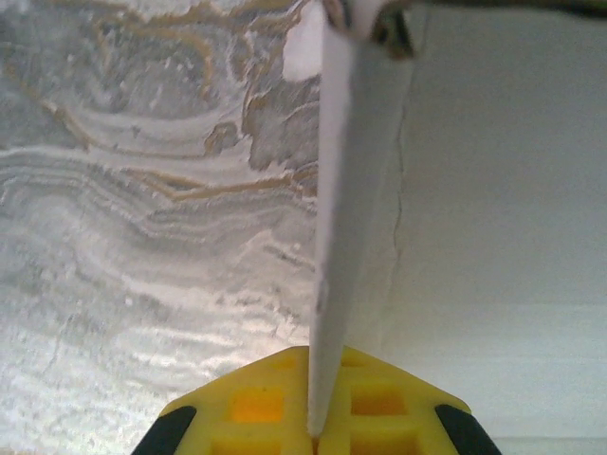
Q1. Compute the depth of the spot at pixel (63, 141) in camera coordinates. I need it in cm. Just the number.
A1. 9.6

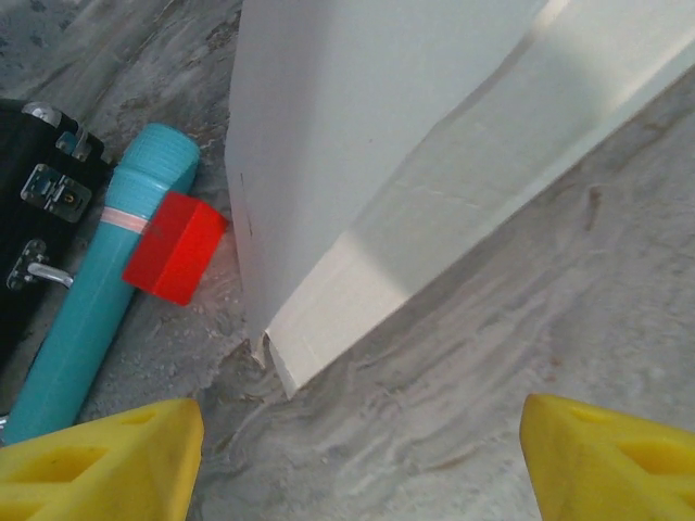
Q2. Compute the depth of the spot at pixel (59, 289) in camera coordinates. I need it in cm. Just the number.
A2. 30.0

